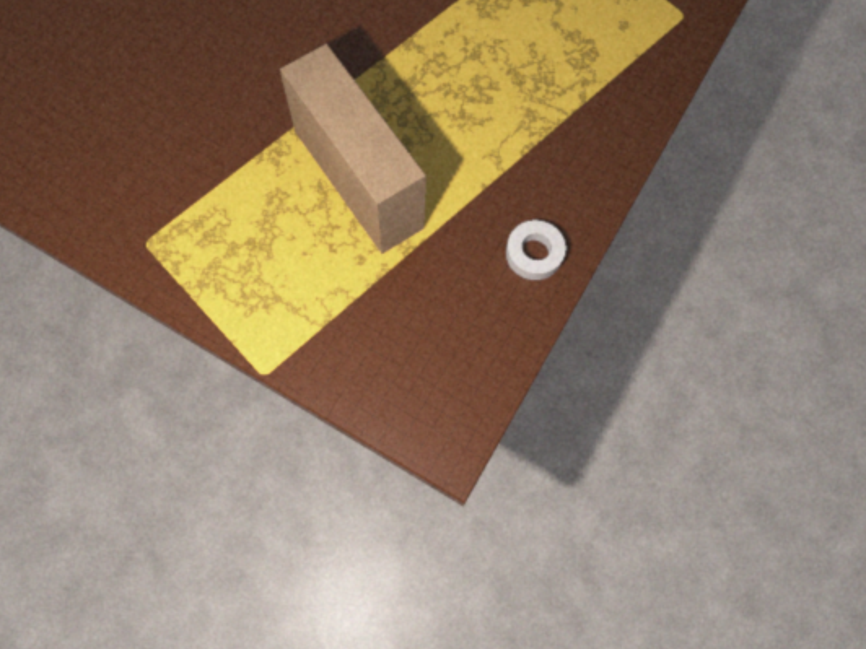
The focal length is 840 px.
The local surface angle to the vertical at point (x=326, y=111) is 90°.
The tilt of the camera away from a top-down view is 18°.
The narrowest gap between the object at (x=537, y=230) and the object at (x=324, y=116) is 9.2 centimetres.
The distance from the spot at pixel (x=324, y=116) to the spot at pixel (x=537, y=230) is 25.4 centimetres.
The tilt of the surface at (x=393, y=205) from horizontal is 89°.
